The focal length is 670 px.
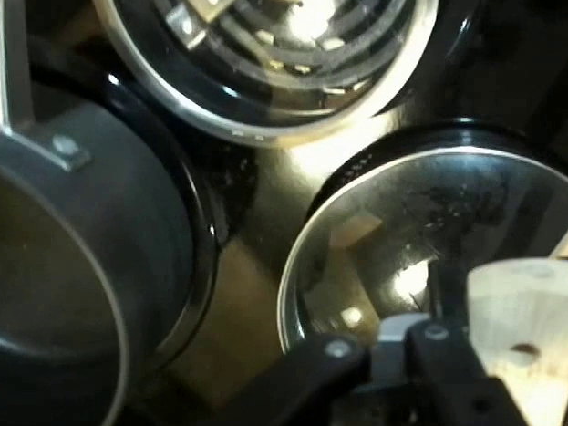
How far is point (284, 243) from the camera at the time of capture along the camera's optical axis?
1.355 feet

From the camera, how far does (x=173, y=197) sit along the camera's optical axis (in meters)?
0.395

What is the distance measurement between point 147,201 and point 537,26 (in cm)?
22.1

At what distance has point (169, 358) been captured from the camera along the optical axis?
0.452m

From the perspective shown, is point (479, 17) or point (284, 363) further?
point (479, 17)

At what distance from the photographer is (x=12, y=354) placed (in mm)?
449

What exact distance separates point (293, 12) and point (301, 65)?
0.027m

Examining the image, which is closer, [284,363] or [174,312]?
[284,363]

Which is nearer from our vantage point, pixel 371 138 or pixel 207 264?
pixel 371 138

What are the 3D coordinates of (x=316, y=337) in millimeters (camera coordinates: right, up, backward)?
(6, -23, -126)

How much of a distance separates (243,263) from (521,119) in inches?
7.37

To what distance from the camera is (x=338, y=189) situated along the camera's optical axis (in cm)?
35.4

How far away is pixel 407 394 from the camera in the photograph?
0.099 m

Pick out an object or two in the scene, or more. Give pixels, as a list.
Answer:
- glass lid (387,221)

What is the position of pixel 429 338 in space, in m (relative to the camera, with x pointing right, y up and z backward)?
(0.027, -0.024, -0.122)

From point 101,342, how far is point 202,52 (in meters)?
0.195

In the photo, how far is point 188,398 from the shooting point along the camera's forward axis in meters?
0.468

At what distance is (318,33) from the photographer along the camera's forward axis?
34.4 cm
